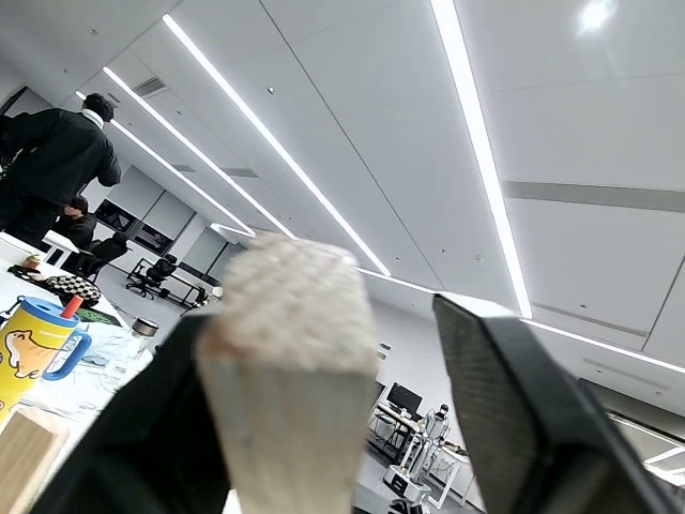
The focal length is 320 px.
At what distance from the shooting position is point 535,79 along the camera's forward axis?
1640 millimetres

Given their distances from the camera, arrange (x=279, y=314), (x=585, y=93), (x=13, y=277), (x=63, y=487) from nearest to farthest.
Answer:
1. (x=63, y=487)
2. (x=279, y=314)
3. (x=13, y=277)
4. (x=585, y=93)

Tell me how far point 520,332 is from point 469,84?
2.140 meters

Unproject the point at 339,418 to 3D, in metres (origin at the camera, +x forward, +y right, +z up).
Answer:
(0.064, -0.002, -0.027)

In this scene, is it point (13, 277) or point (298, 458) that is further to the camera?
point (13, 277)

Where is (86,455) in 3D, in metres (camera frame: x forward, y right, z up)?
(0.048, -0.039, -0.026)

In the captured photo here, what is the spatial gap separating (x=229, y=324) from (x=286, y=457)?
1.21 inches

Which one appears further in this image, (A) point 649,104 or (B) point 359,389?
(A) point 649,104

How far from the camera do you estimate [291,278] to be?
8.4cm

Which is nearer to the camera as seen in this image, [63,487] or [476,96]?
[63,487]

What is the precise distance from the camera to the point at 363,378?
63 mm

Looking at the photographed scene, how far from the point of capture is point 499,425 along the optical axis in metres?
0.062

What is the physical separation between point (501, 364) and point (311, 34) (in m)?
2.585

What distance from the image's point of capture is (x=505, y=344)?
63mm

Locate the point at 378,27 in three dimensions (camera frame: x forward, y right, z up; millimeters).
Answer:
(1828, 161, 1426)

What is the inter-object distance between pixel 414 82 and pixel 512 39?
0.616 metres

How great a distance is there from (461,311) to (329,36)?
248.7cm

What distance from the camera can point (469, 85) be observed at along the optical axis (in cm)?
180.0

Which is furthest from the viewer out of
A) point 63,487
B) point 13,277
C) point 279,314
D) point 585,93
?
point 585,93

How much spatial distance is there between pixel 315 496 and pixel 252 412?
0.030 meters

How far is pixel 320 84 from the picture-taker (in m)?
2.408

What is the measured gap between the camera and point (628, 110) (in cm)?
154.3

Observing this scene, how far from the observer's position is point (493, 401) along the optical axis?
63mm
